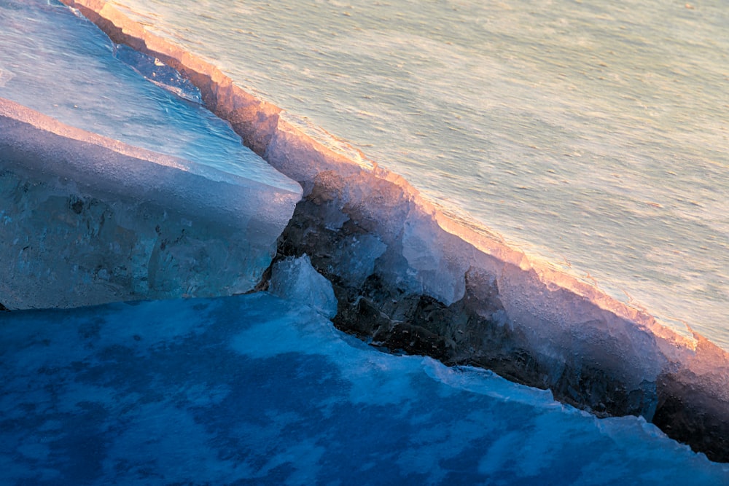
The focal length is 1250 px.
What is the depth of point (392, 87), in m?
4.897
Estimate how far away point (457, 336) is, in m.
4.135
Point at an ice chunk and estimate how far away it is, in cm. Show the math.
Location: (158, 73)
Endpoints: (114, 46), (202, 99)
Apparent size = sqrt((202 - 114)^2 + (99 - 46)^2) = 103 px
Physical size: about 38.0 cm
Depth = focal length * physical size / apparent size = 1250 * 38.0 / 103 = 461.2 cm
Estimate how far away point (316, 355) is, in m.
4.120
